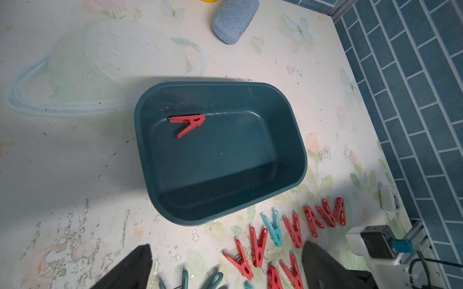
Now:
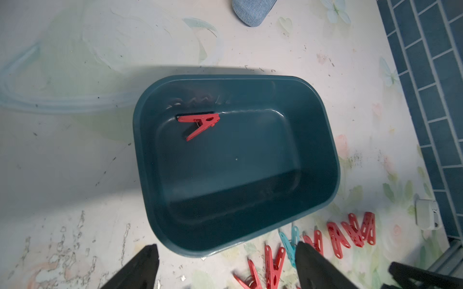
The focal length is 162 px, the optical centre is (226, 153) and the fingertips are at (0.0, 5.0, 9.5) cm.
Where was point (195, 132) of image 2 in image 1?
[184, 130]
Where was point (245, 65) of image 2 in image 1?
[225, 76]
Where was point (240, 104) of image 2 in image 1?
[222, 107]
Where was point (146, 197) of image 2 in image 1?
[148, 184]
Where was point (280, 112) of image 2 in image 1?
[257, 113]
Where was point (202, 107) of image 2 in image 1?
[190, 110]
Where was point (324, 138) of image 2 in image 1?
[293, 133]
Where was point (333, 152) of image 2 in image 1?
[300, 144]
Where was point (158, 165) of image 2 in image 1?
[153, 159]
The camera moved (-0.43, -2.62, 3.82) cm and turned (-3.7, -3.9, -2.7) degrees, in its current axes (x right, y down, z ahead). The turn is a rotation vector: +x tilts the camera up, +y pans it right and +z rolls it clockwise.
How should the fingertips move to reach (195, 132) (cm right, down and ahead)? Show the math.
Same point in image 1: (184, 130)
Lens distortion: small
Without the rotation = (184, 130) rotated by (3.7, 3.9, 2.7) degrees = (197, 118)
Shift in y = 118 - 132 = -14 px
Pixels from centre = 118 - 153 = -35 px
Depth = (focal length * move down - pixels from centre * move ahead) / shift = (162 * (-2.62) - (-35) * 3.82) / (-14) = (-424.44 - (-133.7)) / (-14) = -290.74 / (-14) = 20.8 cm
Right of the camera = (x - centre x) * depth / focal length = (195 - 226) * 20.8 / 162 = -4.0 cm
Down from the camera = (y - centre y) * depth / focal length = (132 - 153) * 20.8 / 162 = -2.7 cm
Offset = (right, down, depth) - fingertips = (-4.0, -2.7, 20.8) - (0.0, 5.0, 9.5) = (-4.0, -7.7, 11.3) cm
Between the fingers? no
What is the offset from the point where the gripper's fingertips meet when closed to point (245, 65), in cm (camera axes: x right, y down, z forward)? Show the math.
Same point in image 1: (225, 76)
Lens distortion: small
Without the rotation = (225, 76) rotated by (3.7, 3.9, 2.7) degrees = (240, 63)
Shift in x = 240 - 245 = -5 px, too small to triangulate
Depth ≈ 27.4 cm
Right of the camera ≈ 3.2 cm
Down from the camera ≈ -13.9 cm
Offset = (right, down, depth) - fingertips = (3.2, -13.9, 27.4) - (0.0, 5.0, 9.5) = (3.2, -18.9, 17.9) cm
Between the fingers? no
